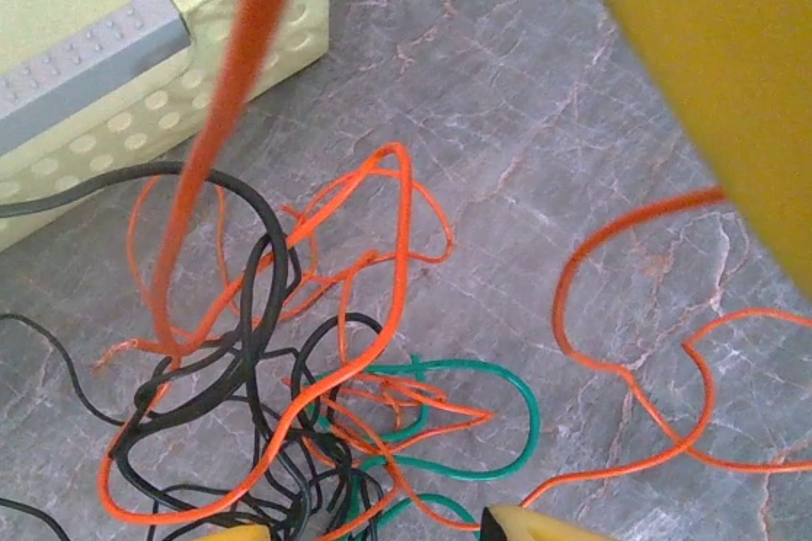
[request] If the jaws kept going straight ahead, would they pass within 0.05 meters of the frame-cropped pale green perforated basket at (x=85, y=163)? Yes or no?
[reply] No.
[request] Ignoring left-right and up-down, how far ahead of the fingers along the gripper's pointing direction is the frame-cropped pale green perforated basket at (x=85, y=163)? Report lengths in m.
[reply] 0.138
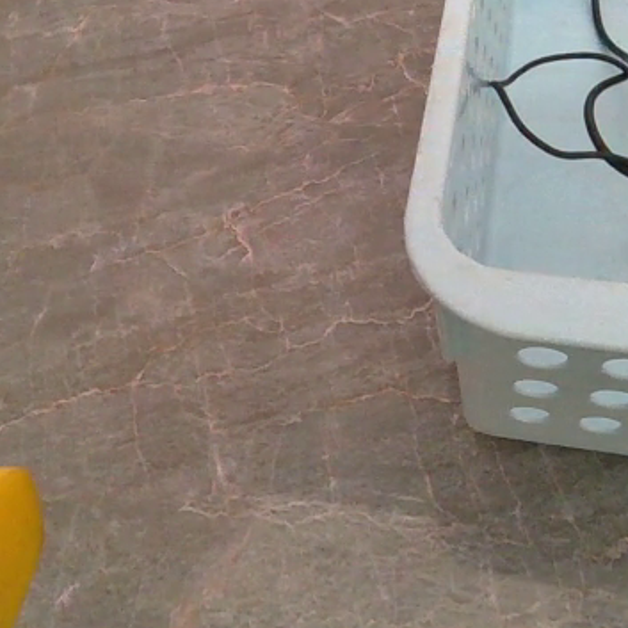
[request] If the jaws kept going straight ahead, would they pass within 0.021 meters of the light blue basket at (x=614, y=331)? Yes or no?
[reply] No.
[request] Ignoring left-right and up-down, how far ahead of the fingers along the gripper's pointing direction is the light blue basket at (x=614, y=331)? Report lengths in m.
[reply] 0.010
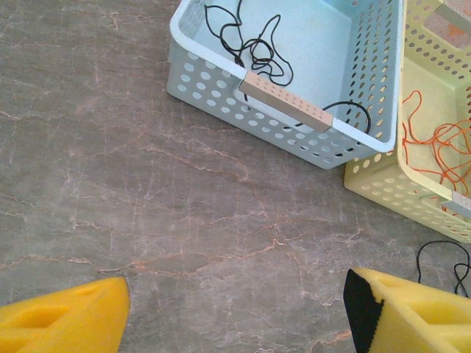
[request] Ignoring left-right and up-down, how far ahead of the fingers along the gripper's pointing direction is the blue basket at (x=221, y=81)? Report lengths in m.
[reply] 0.177
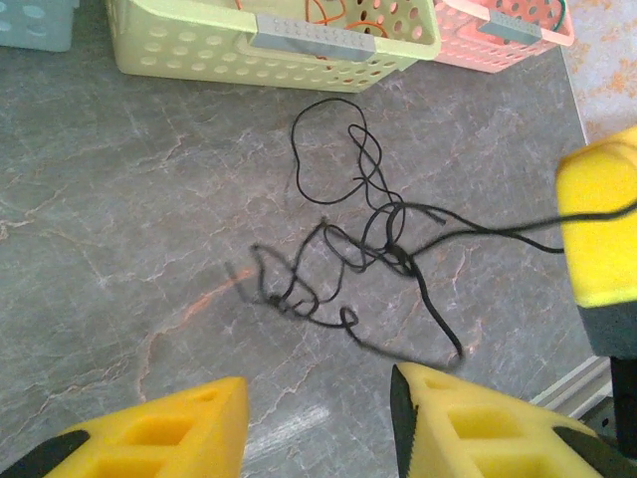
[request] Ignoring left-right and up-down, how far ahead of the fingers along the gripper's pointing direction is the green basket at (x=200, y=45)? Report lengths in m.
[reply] 0.172
